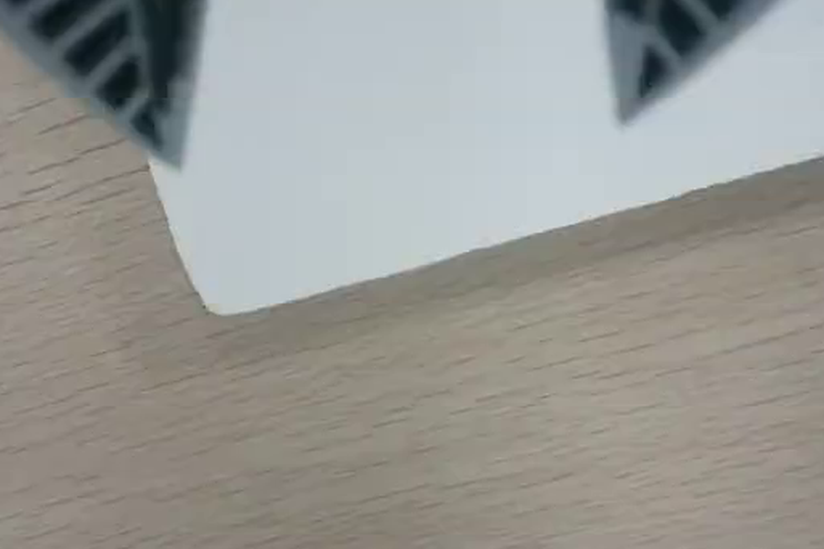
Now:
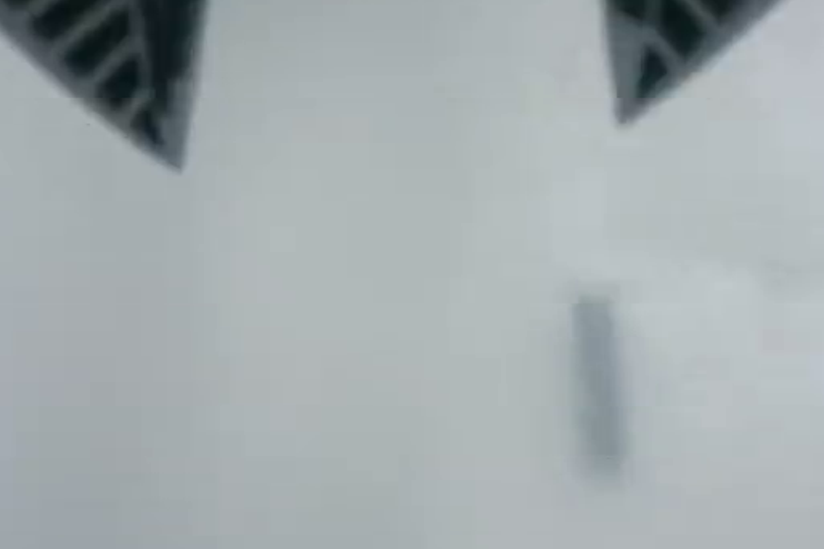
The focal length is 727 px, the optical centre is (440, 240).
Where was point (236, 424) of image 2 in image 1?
out of view
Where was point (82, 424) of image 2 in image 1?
out of view
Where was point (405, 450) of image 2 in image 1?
out of view
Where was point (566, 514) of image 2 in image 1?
out of view
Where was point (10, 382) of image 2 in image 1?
out of view
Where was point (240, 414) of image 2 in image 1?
out of view
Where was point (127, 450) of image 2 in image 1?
out of view
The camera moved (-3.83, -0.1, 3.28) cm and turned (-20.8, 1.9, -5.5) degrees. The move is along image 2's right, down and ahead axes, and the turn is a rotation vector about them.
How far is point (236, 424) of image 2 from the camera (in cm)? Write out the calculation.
In image 1: out of view, so can't triangulate
Estimated depth ≈ 26.9 cm
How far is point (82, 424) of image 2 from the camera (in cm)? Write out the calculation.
In image 1: out of view, so can't triangulate
Estimated depth ≈ 27.6 cm
